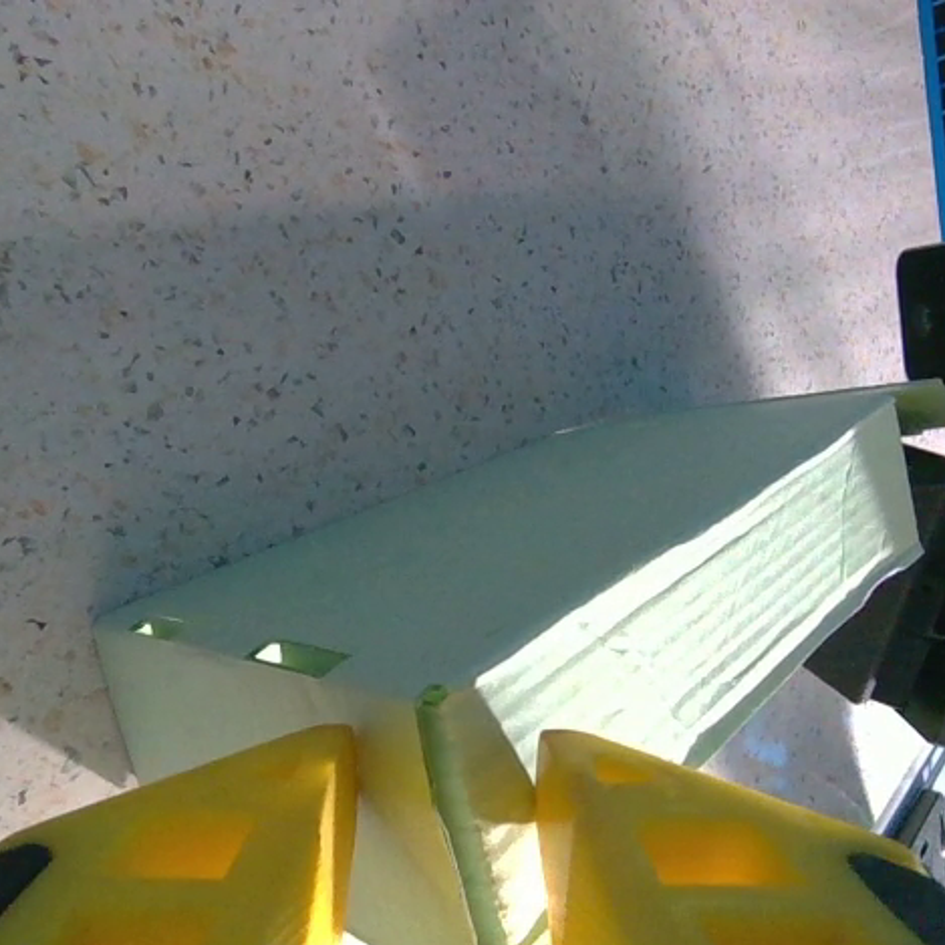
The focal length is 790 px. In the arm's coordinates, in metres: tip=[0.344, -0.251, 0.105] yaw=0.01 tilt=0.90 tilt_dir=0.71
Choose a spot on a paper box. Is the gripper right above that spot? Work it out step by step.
Paper box: at (597, 567)
Going straight down, the gripper lands at: (445, 770)
Error right in the picture: about 0.031 m
Error up in the picture: about 0.023 m
Picture right, in the arm's axes = (cos(yaw), sin(yaw)) = (cos(0.01), sin(0.01)) = (1.000, 0.010)
Picture up, in the arm's axes = (-sin(yaw), cos(yaw)) = (-0.010, 1.000)
Move = error right * picture right + error up * picture up = 0.031 * (1.000, 0.010) + 0.023 * (-0.010, 1.000) = (0.031, 0.023) m
New position = tip + move = (0.344, -0.251) + (0.031, 0.023) = (0.375, -0.228) m
Distance to move = sqrt(0.031^2 + 0.023^2) = 0.039 m
Lined up (within 0.02 m)? 0.039 >= 0.02, so no
